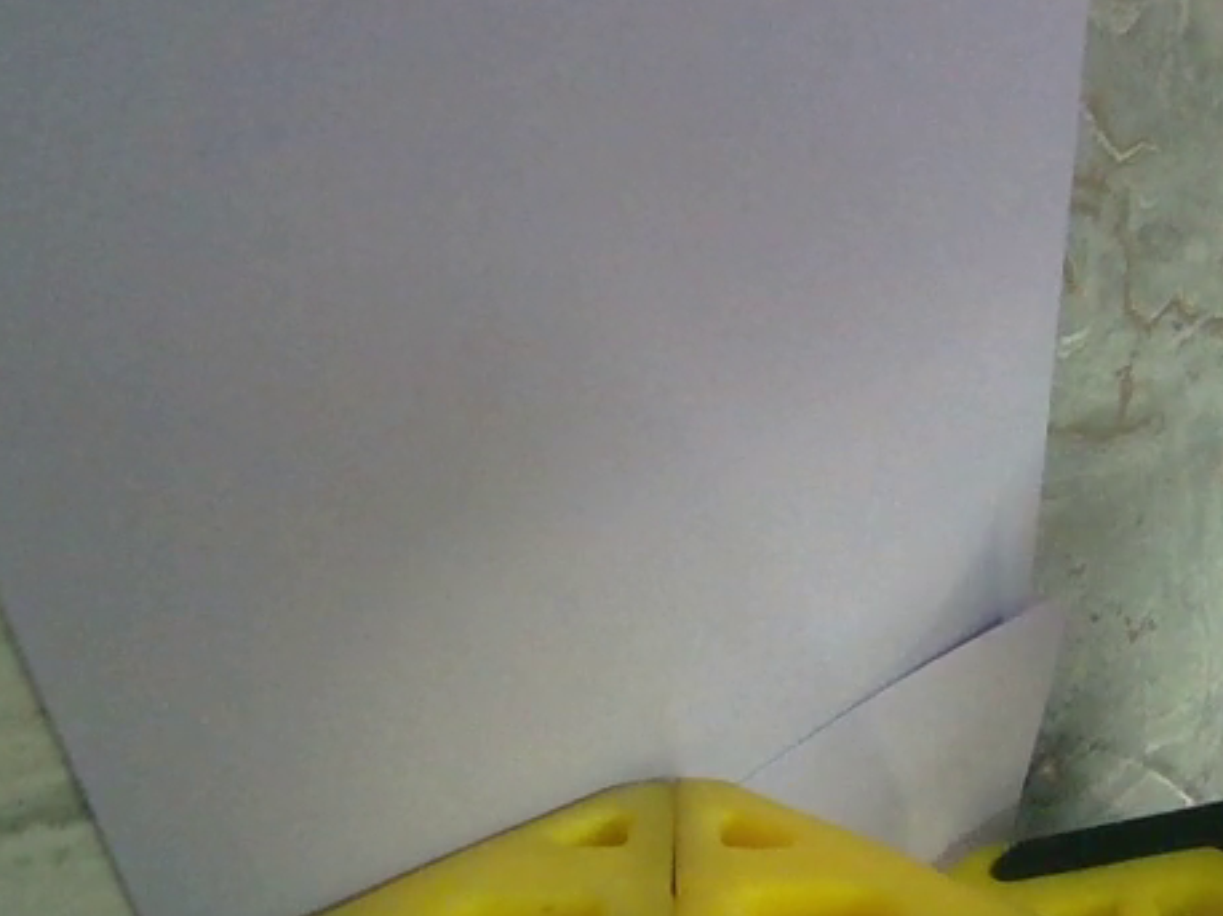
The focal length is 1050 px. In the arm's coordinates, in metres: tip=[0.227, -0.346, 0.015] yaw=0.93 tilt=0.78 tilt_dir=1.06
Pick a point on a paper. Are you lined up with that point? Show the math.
Paper: at (919, 767)
Going straight down, the gripper lands at: (654, 833)
Error right in the picture ≈ 0.043 m
Error up in the picture ≈ -0.016 m, ignoring height (the point only appears above the landing spot because of the viewpoint)
Picture right, in the arm's axes = (cos(yaw), sin(yaw)) = (cos(0.93), sin(0.93)) = (0.598, 0.802)
Picture up, in the arm's axes = (-sin(yaw), cos(yaw)) = (-0.802, 0.598)
Move = error right · picture right + error up · picture up = 0.043 · (0.598, 0.802) + (-0.016) · (-0.802, 0.598) = (0.039, 0.025) m
Target = tip + move = (0.227, -0.346) + (0.039, 0.025) = (0.266, -0.321) m
Length of the move = √(0.039² + 0.025²) = 0.046 m
Lined up (within 0.02 m)? 0.046 ≥ 0.02, so no
